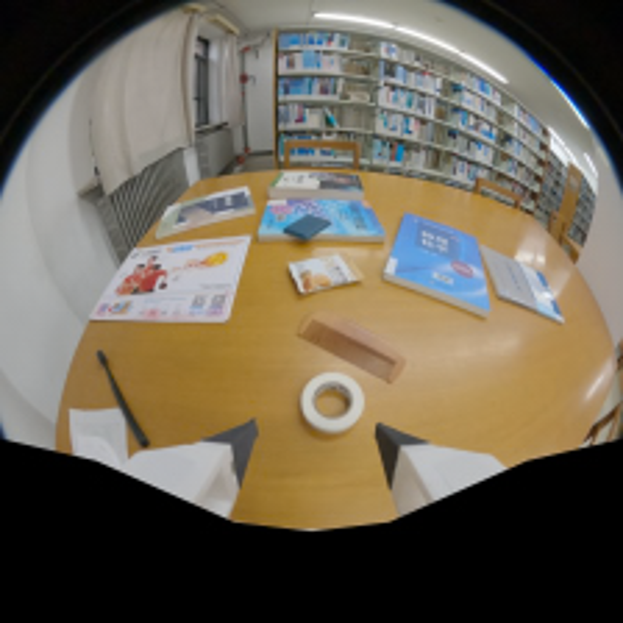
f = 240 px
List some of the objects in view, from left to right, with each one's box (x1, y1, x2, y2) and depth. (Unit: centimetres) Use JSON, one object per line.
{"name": "black pen", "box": [97, 350, 150, 448], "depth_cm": 19.8}
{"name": "blue book", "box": [259, 200, 384, 242], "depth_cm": 49.5}
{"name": "wooden chair", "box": [284, 139, 359, 170], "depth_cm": 95.5}
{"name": "dark blue card", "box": [284, 214, 331, 239], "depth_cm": 45.9}
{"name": "white tape roll", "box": [300, 373, 364, 434], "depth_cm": 25.4}
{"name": "blue book", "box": [384, 214, 490, 317], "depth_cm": 41.5}

